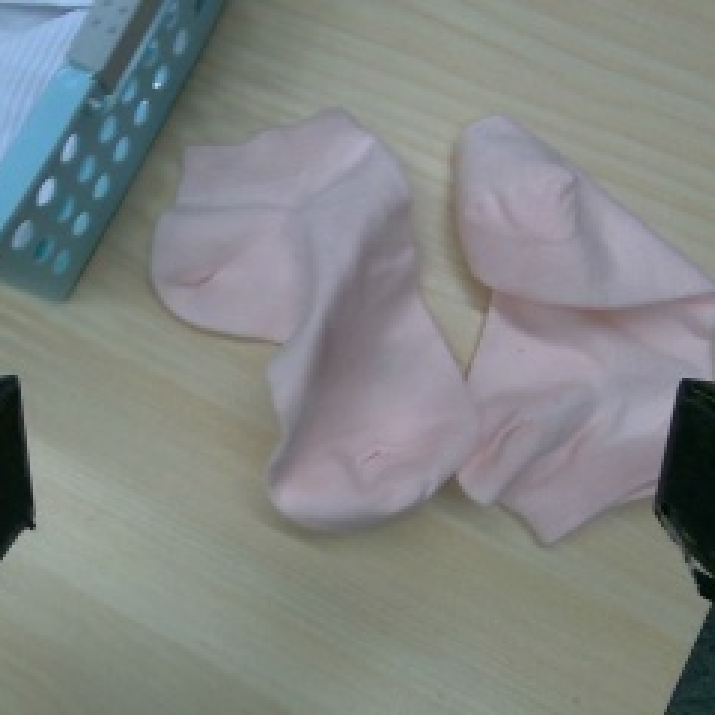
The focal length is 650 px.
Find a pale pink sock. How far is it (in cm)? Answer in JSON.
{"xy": [284, 263], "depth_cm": 24.1}
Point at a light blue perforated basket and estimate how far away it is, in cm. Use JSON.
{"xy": [123, 61], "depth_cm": 17.3}
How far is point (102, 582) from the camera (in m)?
0.232
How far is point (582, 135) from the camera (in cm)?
23.9
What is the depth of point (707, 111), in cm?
23.7
